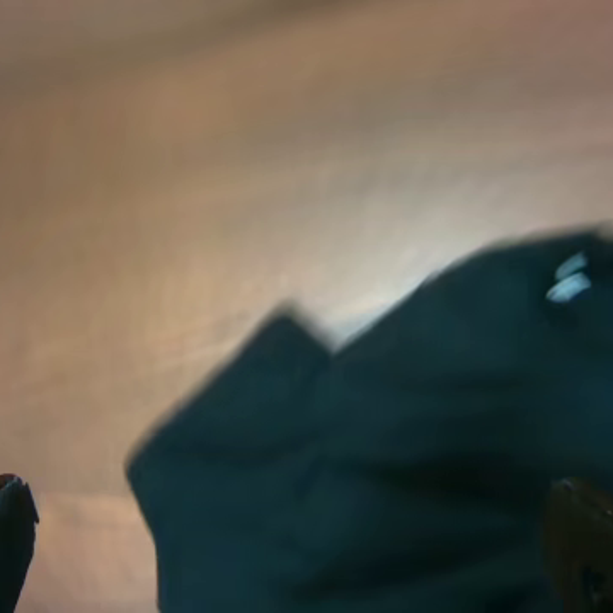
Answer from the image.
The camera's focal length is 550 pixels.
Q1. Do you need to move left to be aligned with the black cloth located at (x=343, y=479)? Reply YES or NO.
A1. NO.

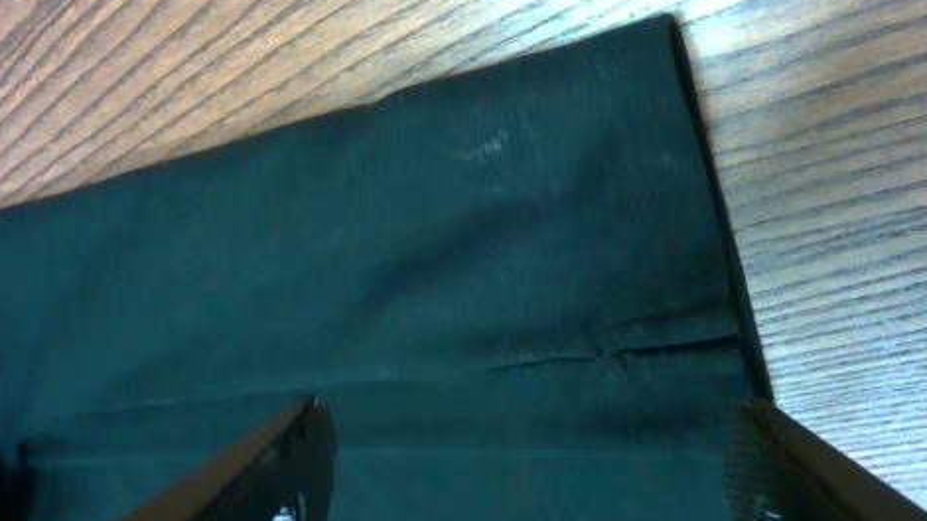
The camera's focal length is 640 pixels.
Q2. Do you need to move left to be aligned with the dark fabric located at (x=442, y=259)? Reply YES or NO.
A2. YES.

